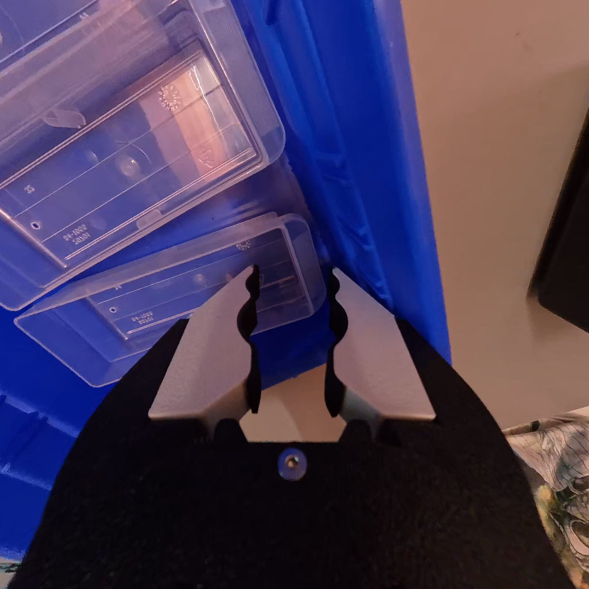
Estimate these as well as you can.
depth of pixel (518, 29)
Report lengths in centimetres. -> ~12.2 cm
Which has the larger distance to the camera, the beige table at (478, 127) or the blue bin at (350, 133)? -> The beige table
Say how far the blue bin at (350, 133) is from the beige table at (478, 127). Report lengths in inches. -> ~5.2 in
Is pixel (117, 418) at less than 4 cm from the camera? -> No
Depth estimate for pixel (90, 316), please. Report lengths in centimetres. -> ~15.0 cm
